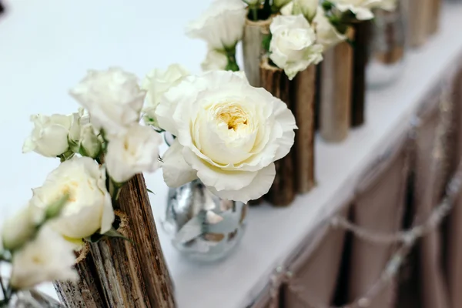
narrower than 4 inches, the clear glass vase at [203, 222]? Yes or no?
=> Yes
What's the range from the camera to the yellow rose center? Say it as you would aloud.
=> Twenty-two inches
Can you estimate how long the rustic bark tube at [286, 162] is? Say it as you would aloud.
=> Five inches
